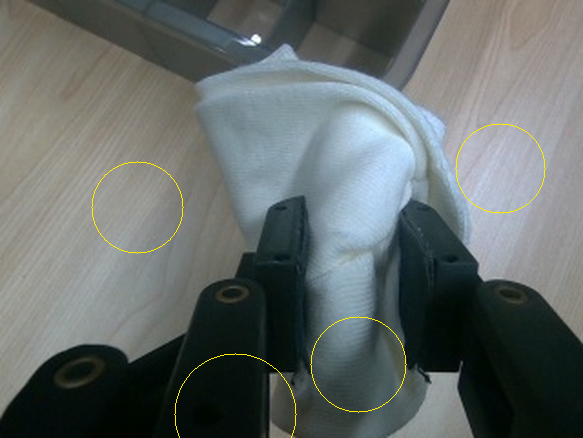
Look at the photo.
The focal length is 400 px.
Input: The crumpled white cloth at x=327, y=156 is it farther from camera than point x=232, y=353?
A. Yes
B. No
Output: A. Yes
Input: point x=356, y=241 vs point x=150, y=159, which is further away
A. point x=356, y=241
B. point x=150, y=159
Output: B. point x=150, y=159
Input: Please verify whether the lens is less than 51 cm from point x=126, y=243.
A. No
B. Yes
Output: B. Yes
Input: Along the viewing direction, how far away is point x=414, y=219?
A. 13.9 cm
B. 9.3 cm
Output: B. 9.3 cm
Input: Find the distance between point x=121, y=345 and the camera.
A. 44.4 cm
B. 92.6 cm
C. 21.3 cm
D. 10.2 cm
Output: C. 21.3 cm
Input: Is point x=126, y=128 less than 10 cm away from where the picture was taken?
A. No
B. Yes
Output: A. No
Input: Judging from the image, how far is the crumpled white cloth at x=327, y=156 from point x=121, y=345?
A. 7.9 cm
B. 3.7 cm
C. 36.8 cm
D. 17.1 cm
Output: D. 17.1 cm
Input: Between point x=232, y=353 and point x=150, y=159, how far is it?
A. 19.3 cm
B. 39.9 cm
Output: A. 19.3 cm
